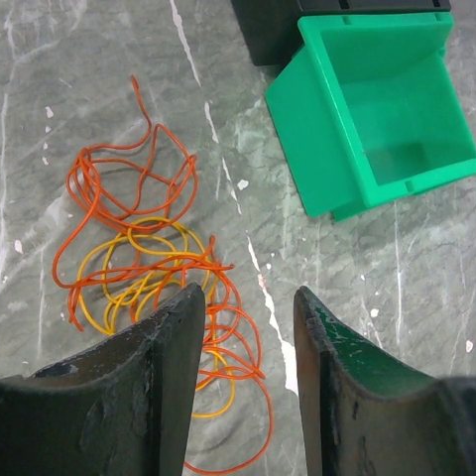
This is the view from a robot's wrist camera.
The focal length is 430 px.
1. Relative to the gripper, is the green bin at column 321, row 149 on the left? Answer yes or no.
No.
2. What is the depth gap between the gripper fingertips and the green bin, along the approach direction only in metres? Round it.
0.14 m.
